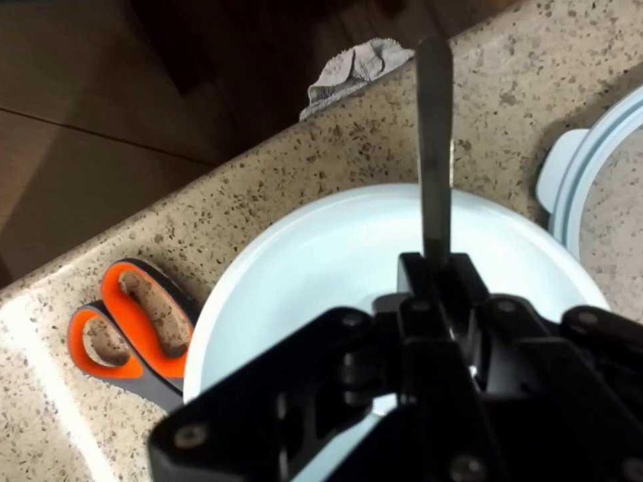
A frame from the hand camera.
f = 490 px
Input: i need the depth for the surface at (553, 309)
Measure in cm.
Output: ~22.7cm
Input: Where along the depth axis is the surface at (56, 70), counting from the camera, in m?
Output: ~0.605m
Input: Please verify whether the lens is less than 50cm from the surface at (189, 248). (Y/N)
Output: Y
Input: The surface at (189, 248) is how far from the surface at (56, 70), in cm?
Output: ~44.6cm
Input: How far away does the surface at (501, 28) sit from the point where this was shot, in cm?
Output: ~26.2cm
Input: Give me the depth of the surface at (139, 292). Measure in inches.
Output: ~11.5in
